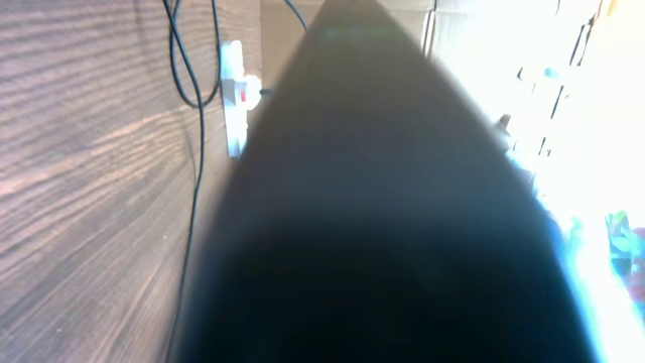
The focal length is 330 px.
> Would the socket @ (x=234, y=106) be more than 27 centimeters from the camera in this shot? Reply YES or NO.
YES.
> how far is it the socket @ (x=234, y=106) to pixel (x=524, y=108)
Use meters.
0.815 meters.
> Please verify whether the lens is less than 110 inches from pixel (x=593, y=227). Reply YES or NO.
YES.
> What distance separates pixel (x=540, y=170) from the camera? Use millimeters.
1005 millimeters.
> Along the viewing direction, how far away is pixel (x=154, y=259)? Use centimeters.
36.2 centimeters.
